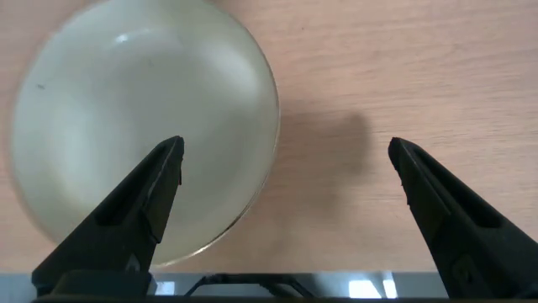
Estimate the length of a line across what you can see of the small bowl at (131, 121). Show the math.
Real span ≈ 15.3 cm
Opposite edges: (19, 94), (273, 156)
Span in the image = √((273 - 19)² + (156 - 94)²) = 261 px
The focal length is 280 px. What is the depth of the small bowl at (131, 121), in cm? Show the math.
Depth = focal length · real span / span in the image = 280 · 15.3 / 261 = 16.4 cm
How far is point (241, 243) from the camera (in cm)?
14.7
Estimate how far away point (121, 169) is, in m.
0.163
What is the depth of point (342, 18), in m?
0.170
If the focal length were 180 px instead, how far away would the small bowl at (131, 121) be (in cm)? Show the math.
Depth = focal length · real span / span in the image = 180 · 15.3 / 261 = 10.6 cm
